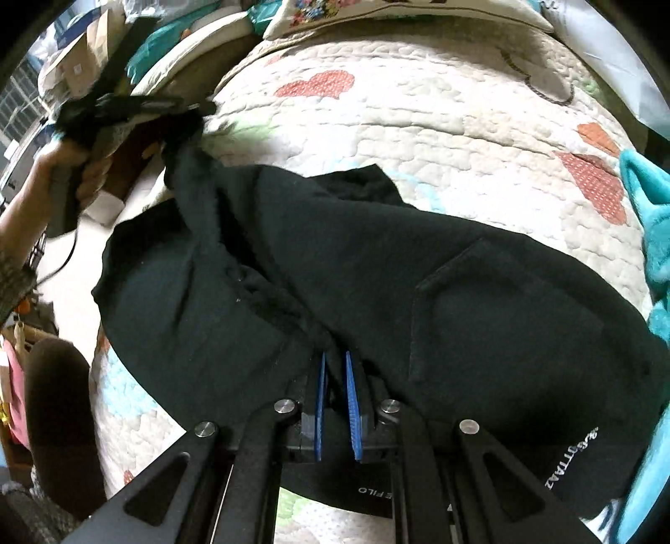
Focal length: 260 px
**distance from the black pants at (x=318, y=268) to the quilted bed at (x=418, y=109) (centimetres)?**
Close to 18.3 centimetres.

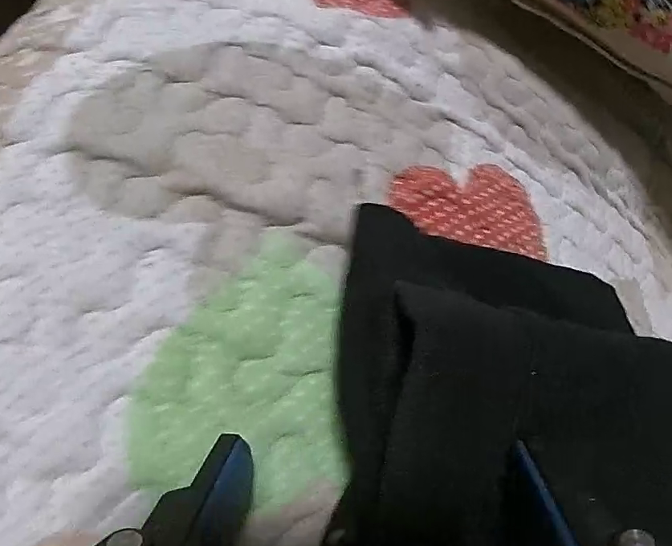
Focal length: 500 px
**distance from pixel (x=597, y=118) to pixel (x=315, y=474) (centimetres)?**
Close to 25.6 centimetres.

